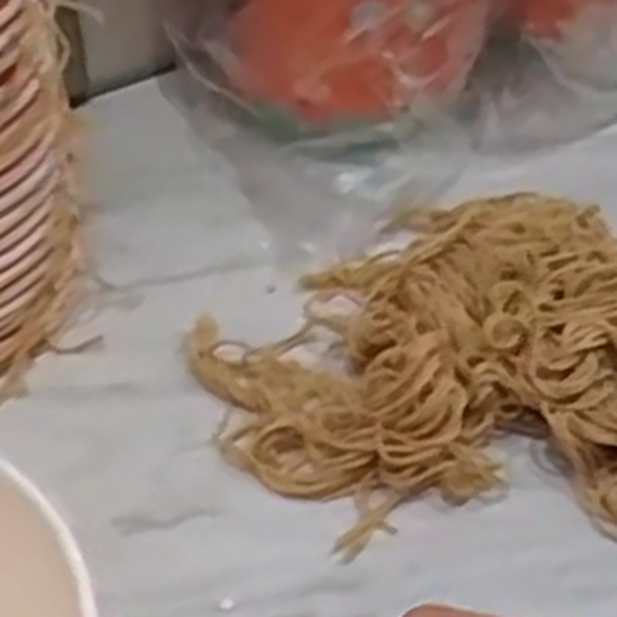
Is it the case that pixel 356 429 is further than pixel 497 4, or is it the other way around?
pixel 497 4

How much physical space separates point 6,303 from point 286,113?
0.198m

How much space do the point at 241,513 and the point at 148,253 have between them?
0.580 ft

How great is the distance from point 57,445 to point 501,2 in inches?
13.82

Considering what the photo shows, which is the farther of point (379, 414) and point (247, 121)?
point (247, 121)

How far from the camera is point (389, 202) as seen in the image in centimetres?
61.6

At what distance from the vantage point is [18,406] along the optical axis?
0.512m

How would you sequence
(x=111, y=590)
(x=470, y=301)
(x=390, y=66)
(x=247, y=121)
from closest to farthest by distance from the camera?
(x=111, y=590)
(x=470, y=301)
(x=390, y=66)
(x=247, y=121)

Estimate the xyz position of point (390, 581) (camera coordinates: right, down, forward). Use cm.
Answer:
(3.0, 10.1, 44.7)

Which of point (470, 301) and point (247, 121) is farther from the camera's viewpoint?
point (247, 121)

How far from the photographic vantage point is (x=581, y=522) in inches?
18.44

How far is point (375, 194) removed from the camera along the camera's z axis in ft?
2.026

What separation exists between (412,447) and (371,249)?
0.496ft

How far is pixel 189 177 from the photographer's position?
0.641 metres

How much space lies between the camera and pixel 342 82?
61.1 centimetres

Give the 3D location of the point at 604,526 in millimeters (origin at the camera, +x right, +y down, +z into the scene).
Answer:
(116, 85, 466)

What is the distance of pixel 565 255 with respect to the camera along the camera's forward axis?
51.0cm

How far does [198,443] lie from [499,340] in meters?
0.130

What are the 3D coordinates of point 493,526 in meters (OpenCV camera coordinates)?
(0.072, 0.085, 0.469)

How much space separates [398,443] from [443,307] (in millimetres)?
67

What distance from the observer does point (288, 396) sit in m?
0.506

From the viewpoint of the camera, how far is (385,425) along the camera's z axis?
1.552 ft

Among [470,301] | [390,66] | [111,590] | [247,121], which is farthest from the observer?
[247,121]
